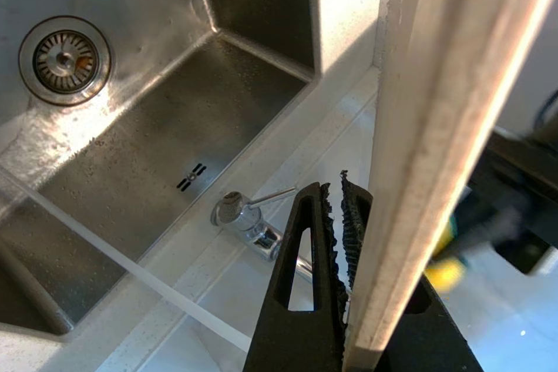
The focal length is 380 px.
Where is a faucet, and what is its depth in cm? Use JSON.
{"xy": [237, 213], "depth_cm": 51.8}
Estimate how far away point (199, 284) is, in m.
0.581
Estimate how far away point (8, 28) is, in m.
0.403
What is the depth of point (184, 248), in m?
0.546
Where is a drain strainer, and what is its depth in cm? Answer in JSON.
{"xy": [65, 56], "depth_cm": 46.6}
